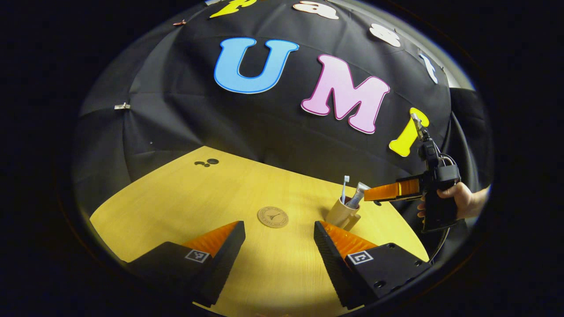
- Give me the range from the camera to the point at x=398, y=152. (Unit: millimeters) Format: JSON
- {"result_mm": 553}
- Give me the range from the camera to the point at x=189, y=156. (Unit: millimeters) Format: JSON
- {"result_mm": 525}
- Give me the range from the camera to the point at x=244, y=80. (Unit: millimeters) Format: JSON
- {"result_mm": 451}
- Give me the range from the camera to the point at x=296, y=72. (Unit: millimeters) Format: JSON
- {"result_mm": 437}
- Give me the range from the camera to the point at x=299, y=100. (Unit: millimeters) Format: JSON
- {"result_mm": 496}
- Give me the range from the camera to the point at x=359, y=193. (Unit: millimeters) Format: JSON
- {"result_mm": 341}
